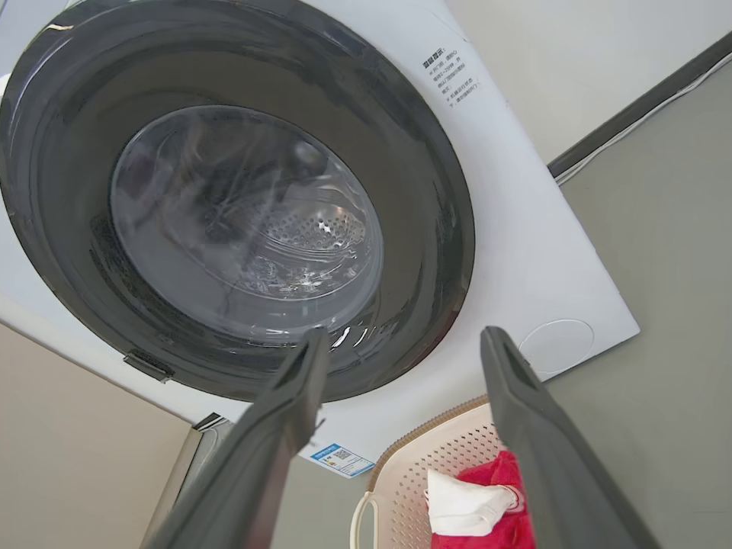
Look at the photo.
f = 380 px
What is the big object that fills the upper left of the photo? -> A front-loading washing machine
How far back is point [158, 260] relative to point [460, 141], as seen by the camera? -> 11.6 cm.
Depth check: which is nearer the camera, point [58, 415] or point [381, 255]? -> Point [381, 255].
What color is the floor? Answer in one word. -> Gray
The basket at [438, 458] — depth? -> 52.5 cm.
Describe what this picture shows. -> Two gray gripper fingers are in front of a white washing machine with a dark round door, next to a light-colored basket holding red and white cloth items.
